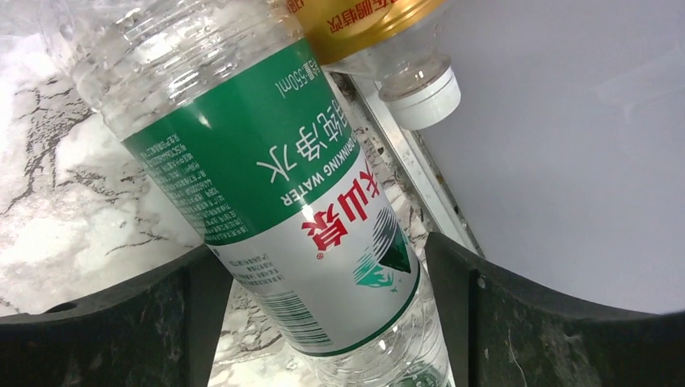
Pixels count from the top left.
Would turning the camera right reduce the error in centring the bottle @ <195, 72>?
no
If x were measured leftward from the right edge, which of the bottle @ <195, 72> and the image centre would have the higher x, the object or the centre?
the object
